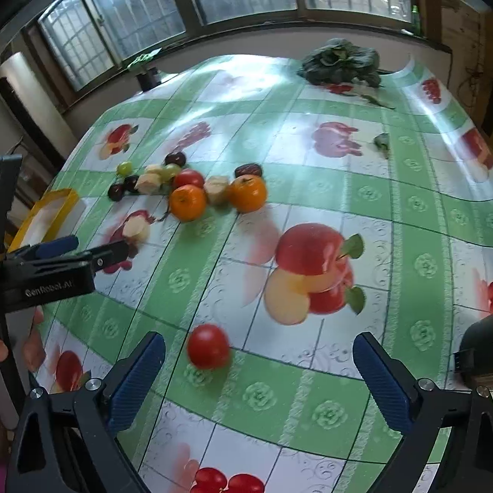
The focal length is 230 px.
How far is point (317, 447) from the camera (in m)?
0.120
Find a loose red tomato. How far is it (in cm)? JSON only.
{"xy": [209, 345], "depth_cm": 14.5}
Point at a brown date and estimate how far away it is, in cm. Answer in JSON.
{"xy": [248, 170], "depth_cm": 22.7}
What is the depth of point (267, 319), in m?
0.171
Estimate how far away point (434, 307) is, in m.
0.142
